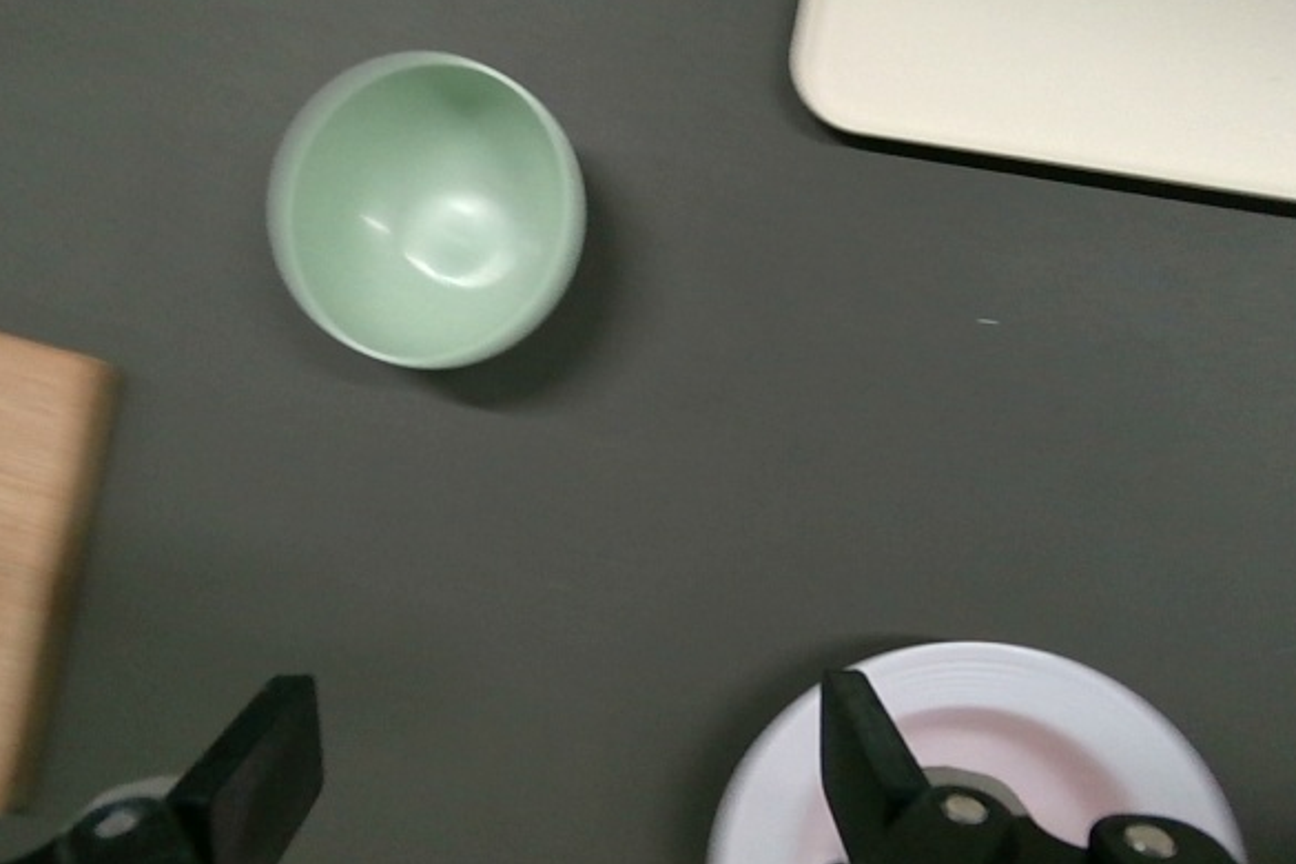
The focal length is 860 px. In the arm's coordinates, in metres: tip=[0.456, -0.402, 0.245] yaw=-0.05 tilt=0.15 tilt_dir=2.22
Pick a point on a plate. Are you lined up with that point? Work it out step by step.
Plate: at (1042, 716)
Where the gripper would land: (657, 544)
Error right in the image: about 0.168 m
Error up in the image: about -0.073 m
Image right, in the arm's axes = (cos(yaw), sin(yaw)) = (cos(-0.05), sin(-0.05)) = (0.999, -0.050)
Image up, in the arm's axes = (-sin(yaw), cos(yaw)) = (0.050, 0.999)
Move = error right * image right + error up * image up = 0.168 * (0.999, -0.050) + (-0.073) * (0.050, 0.999) = (0.164, -0.081) m
Goal = tip + move = (0.456, -0.402) + (0.164, -0.081) = (0.620, -0.483) m
Distance to move = sqrt(0.164^2 + (-0.081)^2) = 0.183 m
Lined up (within 0.02 m)? 0.183 >= 0.02, so no
